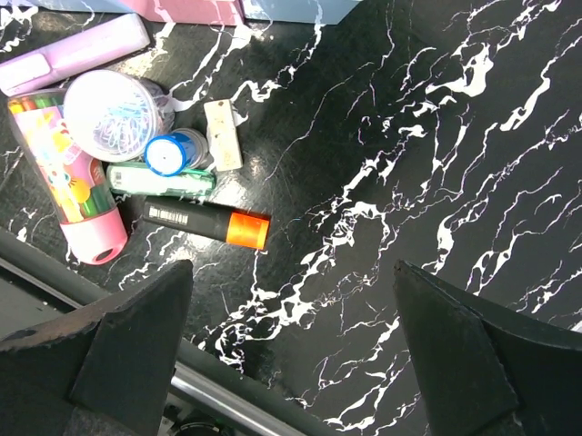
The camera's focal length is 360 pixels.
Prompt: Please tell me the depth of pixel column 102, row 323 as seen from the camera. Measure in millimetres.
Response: 83 millimetres

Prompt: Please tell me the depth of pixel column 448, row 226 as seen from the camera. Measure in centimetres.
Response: 32.4 centimetres

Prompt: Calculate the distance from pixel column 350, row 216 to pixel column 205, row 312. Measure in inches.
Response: 6.5 inches

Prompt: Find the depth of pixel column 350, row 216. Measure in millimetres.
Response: 318 millimetres

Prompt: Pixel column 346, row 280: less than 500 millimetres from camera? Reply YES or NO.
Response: YES

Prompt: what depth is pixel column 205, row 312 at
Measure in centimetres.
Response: 34.2 centimetres

